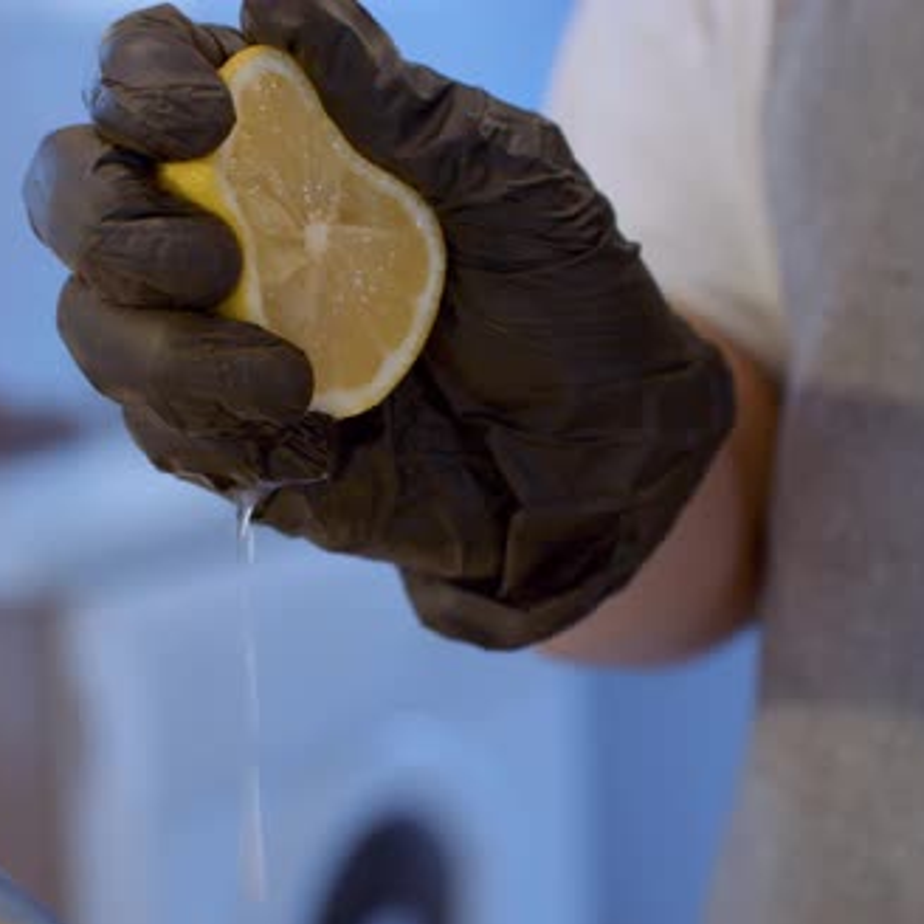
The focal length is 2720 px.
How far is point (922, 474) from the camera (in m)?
0.617
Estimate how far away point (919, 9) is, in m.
0.630
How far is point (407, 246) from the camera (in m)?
0.546
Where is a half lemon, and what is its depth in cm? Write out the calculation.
Location: (319, 235)
Edge pixels: (229, 60), (392, 387)
Span in the image = sqrt((392 - 229)^2 + (387 - 60)^2) = 365 px
Actual span ≈ 7.2 cm
Depth = focal length * actual span / span in the image = 2720 * 7.2 / 365 = 53.7 cm
